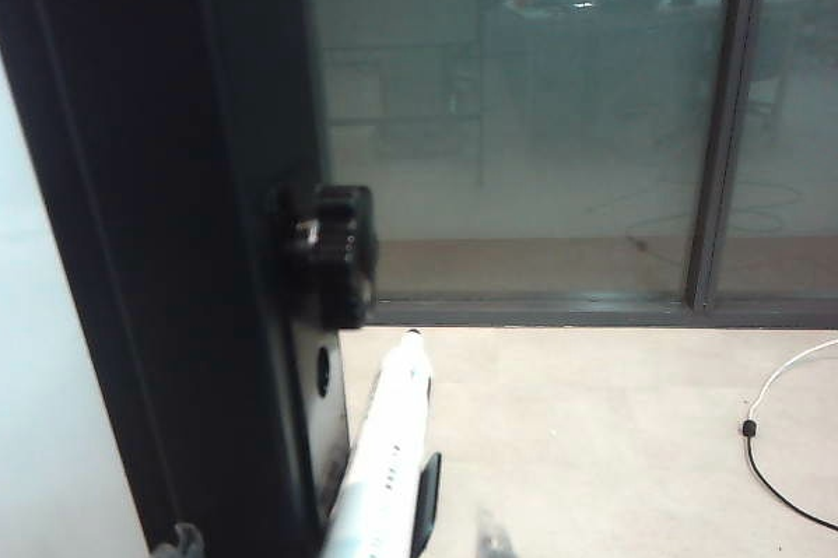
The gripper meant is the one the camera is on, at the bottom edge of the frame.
Prompt: How far left or right of the fingertips is the pen @ (379, 485)?
Response: 0.5 centimeters right.

Prompt: How far are the pincers' tips from the black knob @ (326, 241)?
Response: Estimated at 4.6 centimeters.

